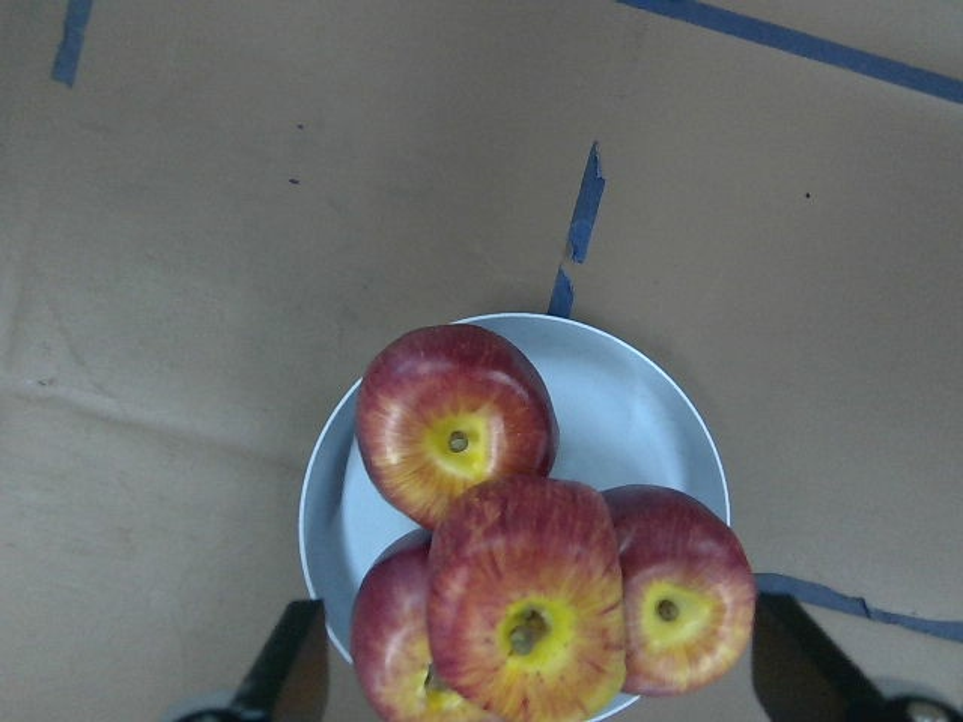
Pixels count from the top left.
Quick one: in the hand's frame, is the darker apple at (x=456, y=414) up or down from the tool line, and how far? Answer in a sentence.
On the wrist cam picture, the darker apple at (x=456, y=414) is away from where the fingers aim, vertically, by 3.2 cm up.
can u tell if the darker apple at (x=456, y=414) is left or right of gripper
Tell me briefly.
The darker apple at (x=456, y=414) lies to the gripper's left.
What is the remaining forward travel for the fingers to reach the darker apple at (x=456, y=414)? Answer in a sentence.
Along the gripper's pointing direction, the darker apple at (x=456, y=414) lies ahead of the fingertips by 8.4 cm.
